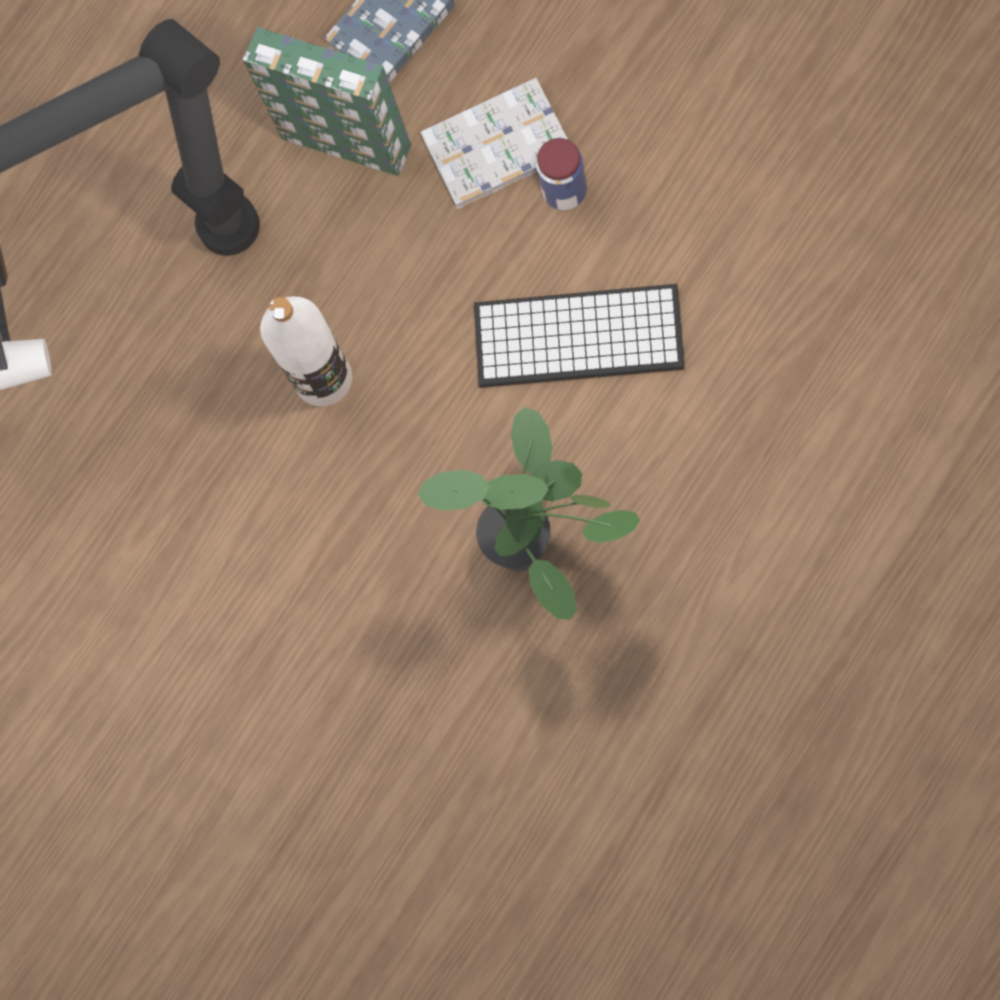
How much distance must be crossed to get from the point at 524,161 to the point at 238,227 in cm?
44.0

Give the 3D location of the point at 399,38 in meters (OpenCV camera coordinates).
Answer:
(-0.153, -0.704, 3.271)

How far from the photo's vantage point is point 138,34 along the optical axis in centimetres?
335.2

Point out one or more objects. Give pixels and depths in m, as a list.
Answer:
- jar (561,173): 3.085 m
- keyboard (578,335): 3.135 m

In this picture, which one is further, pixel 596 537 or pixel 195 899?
pixel 195 899

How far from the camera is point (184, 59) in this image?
2763mm

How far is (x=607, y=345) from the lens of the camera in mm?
3126

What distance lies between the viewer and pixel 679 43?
325.2 cm

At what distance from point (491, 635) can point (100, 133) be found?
100.7cm

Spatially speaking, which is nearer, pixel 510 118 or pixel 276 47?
pixel 276 47

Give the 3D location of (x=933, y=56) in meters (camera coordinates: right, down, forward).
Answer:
(0.648, -0.663, 3.203)

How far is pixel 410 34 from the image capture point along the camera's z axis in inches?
128.78

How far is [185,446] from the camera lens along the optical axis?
317.4 centimetres

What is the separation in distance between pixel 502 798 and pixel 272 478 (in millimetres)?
582

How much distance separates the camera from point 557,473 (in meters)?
2.909

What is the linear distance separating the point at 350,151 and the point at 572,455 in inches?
22.64

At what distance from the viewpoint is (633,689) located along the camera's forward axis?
3.013 m

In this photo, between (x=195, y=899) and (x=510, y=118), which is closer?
(x=195, y=899)
